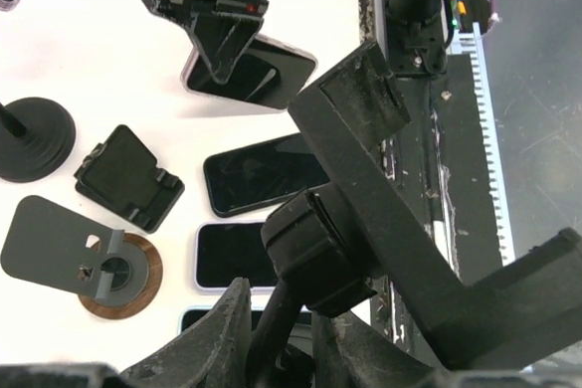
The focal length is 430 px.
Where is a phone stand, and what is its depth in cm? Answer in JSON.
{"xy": [68, 254], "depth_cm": 36.8}
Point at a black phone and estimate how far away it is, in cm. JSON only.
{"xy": [255, 174], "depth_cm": 47.7}
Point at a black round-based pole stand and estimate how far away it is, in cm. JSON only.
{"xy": [24, 157], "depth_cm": 50.0}
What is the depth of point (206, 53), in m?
0.380
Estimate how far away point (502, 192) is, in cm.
45.9
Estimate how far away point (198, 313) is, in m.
0.429
